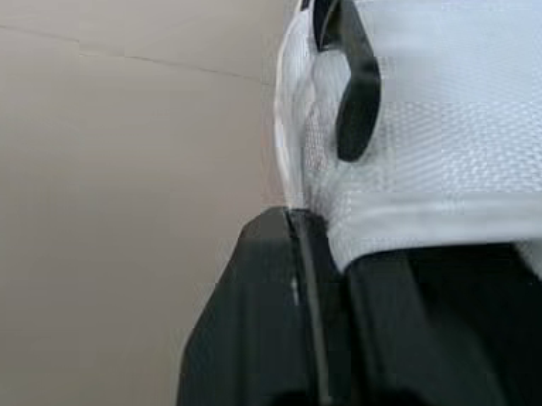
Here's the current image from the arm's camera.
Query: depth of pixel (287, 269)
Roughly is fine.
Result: 0.07 m
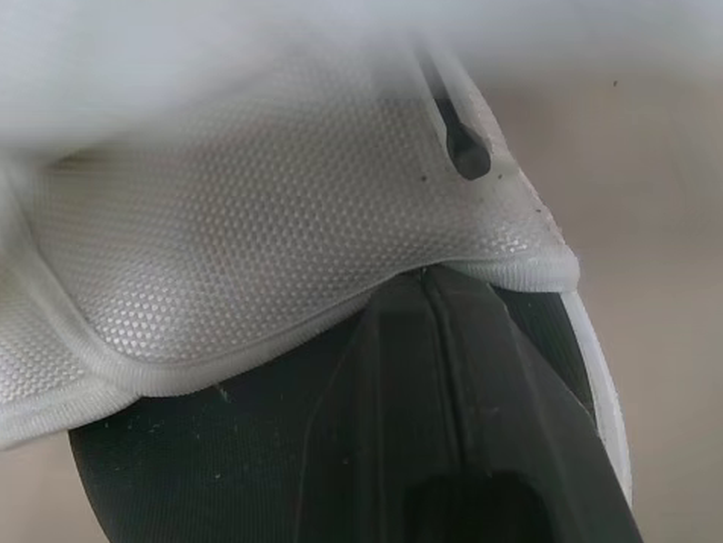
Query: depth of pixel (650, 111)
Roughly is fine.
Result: 0.12 m
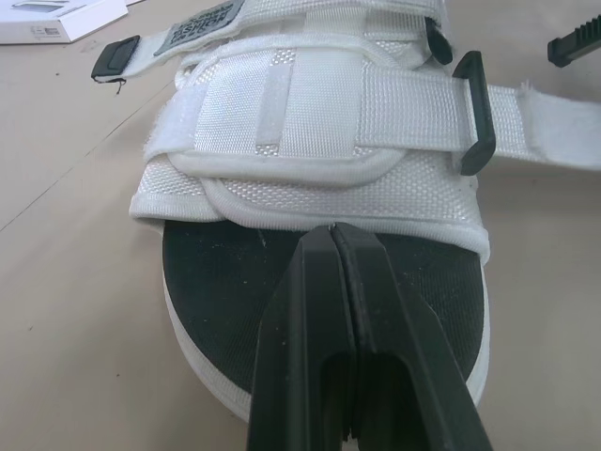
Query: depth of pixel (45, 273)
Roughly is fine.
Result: 0.14 m
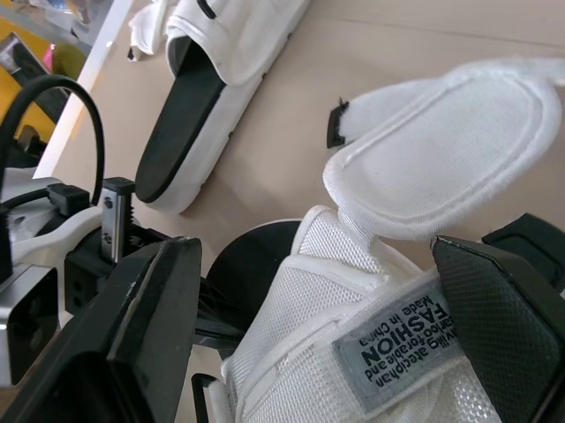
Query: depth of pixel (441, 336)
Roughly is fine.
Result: 0.09 m
